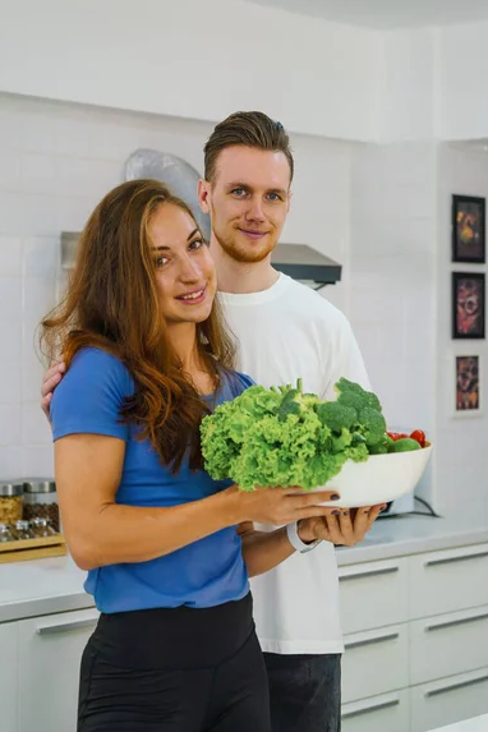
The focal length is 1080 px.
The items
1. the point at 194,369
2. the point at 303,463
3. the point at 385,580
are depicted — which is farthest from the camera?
the point at 385,580

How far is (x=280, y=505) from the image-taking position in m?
1.52

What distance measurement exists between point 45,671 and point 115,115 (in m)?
1.72

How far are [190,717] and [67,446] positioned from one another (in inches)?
17.1

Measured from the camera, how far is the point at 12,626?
2.52 m

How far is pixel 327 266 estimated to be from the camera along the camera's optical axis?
340 cm

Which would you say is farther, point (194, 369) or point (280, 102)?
point (280, 102)

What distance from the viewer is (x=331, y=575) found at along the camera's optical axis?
2.13 metres

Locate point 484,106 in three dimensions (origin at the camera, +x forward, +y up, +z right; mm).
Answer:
(3690, 888, 825)

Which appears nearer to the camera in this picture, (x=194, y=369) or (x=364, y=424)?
(x=364, y=424)

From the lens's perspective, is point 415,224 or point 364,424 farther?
point 415,224

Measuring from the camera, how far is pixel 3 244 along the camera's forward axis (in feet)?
10.5

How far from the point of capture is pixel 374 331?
12.9ft

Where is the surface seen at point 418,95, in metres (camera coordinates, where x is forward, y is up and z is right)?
(3.81, 0.96, 0.62)

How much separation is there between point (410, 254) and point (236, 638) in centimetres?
241

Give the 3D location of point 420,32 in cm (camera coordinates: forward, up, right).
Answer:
(377, 117, 62)

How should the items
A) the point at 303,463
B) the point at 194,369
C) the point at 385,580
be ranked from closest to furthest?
1. the point at 303,463
2. the point at 194,369
3. the point at 385,580

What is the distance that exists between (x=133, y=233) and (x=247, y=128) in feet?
1.66

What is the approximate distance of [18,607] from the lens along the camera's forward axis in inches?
99.1

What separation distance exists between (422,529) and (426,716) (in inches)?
23.0

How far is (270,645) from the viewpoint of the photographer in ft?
6.80

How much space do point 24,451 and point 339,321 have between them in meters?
1.45

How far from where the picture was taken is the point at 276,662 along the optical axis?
2.08 metres
